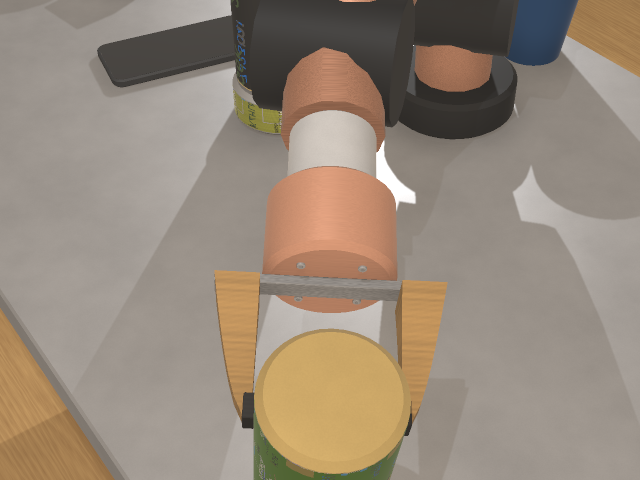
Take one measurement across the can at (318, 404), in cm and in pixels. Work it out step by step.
Actual size ≈ 7.3 cm
Edges: (254, 404), (410, 404)
Apparent size = 410 - 254 = 156 px
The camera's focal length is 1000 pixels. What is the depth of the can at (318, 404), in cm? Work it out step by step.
Depth = focal length × actual size / apparent size = 1000 × 7.3 / 156 = 46.8 cm
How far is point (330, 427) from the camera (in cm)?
45.8
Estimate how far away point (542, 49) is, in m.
0.914
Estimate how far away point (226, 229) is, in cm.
76.4
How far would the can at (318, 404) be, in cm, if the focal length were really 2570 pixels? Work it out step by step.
Depth = focal length × actual size / apparent size = 2570 × 7.3 / 156 = 120.3 cm
